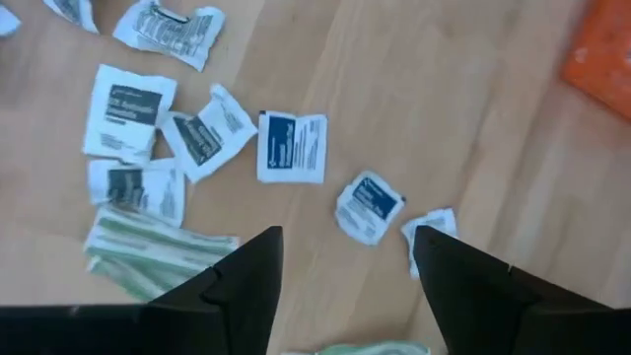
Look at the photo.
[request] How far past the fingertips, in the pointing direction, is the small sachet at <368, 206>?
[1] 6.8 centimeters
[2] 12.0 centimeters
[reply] [2]
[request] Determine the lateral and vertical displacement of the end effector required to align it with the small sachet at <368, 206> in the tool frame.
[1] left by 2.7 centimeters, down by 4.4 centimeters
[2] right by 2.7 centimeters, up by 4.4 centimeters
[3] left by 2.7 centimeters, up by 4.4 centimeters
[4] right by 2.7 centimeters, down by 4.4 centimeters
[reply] [4]
